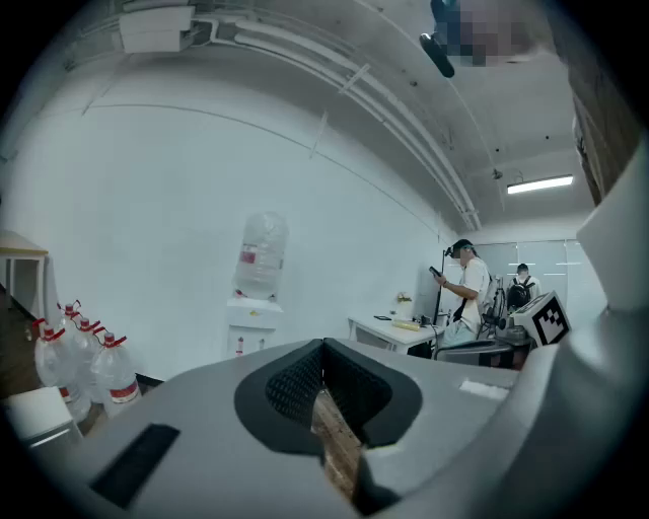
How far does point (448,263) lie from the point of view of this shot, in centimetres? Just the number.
197.4
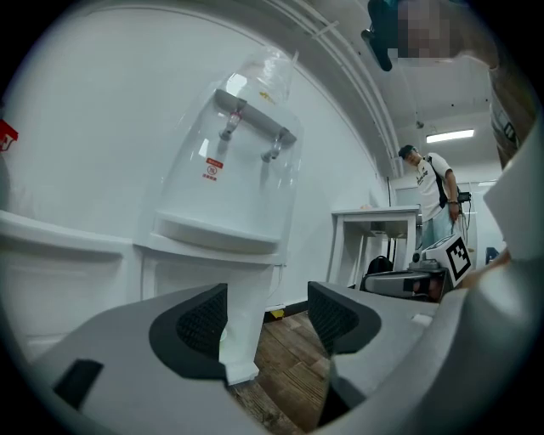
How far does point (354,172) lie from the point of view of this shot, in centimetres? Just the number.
140.2
